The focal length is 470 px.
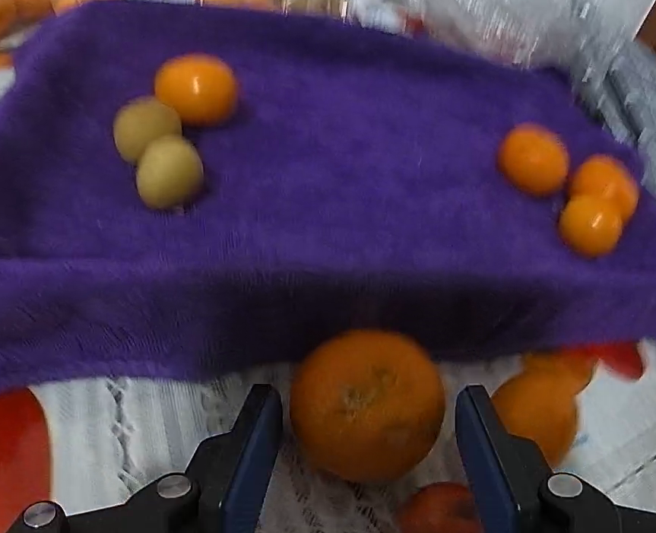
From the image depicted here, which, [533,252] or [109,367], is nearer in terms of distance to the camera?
[109,367]

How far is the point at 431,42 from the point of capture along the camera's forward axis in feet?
0.926

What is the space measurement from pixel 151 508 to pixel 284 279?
0.063 meters

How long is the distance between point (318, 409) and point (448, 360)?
0.064 meters

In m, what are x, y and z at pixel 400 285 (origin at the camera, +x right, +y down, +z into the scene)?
(0.019, 0.005, 0.124)

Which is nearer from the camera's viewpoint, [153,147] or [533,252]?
[153,147]

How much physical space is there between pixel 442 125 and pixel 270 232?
0.149 metres

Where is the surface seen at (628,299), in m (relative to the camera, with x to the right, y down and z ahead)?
(0.122, 0.013, 0.162)

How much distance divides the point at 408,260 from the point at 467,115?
151 mm

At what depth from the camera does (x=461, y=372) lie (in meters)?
0.156

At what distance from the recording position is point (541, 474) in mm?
76

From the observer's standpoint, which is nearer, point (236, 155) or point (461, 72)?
point (236, 155)

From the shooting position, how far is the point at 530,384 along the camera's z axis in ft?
0.417

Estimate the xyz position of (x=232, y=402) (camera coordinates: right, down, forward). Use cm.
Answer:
(-2.8, 3.9, 13.0)

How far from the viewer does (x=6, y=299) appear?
0.095 meters

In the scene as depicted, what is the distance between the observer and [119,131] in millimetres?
164

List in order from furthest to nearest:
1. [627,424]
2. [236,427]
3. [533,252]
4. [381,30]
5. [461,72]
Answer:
[461,72]
[381,30]
[533,252]
[627,424]
[236,427]

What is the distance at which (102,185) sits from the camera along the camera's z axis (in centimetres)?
16.3

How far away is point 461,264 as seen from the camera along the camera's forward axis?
189 millimetres

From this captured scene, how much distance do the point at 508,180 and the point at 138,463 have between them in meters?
0.221

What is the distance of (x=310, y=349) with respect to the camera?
5.34 inches

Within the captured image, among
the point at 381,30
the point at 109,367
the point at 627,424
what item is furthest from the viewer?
the point at 381,30

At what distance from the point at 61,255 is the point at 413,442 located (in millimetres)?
120
